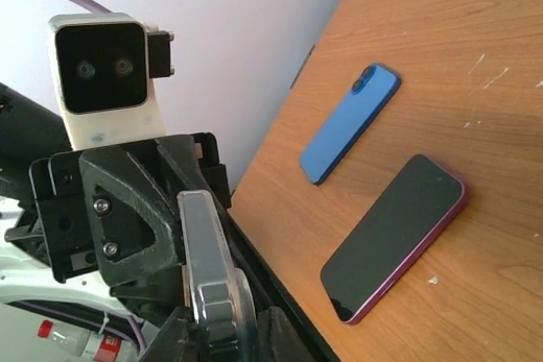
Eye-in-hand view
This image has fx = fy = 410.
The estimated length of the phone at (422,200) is 14 cm.
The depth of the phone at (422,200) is 31 cm.
